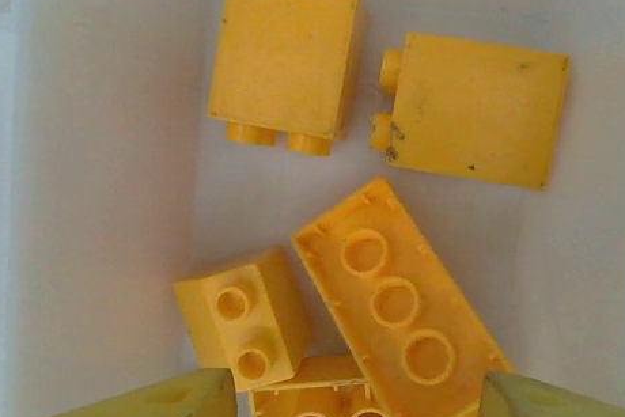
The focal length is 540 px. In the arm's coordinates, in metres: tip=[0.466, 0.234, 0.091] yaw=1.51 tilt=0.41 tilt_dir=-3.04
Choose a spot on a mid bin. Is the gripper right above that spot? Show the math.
Mid bin: pixel (72, 151)
Where the gripper would land: (372, 326)
Offset right in the picture ≈ -0.057 m
Offset up in the picture ≈ 0.044 m
Picture right, in the arm's axes = (cos(yaw), sin(yaw)) = (cos(1.51), sin(1.51)) = (0.061, 0.998)
Picture up, in the arm's axes = (-sin(yaw), cos(yaw)) = (-0.998, 0.061)
Move = offset right × picture right + offset up × picture up = -0.057 × (0.061, 0.998) + 0.044 × (-0.998, 0.061) = (-0.047, -0.054) m
Target = tip + move = (0.466, 0.234) + (-0.047, -0.054) = (0.419, 0.180) m
Distance to move = √((-0.047)² + (-0.054)²) = 0.072 m
Lined up (within 0.02 m)? 0.072 ≥ 0.02, so no
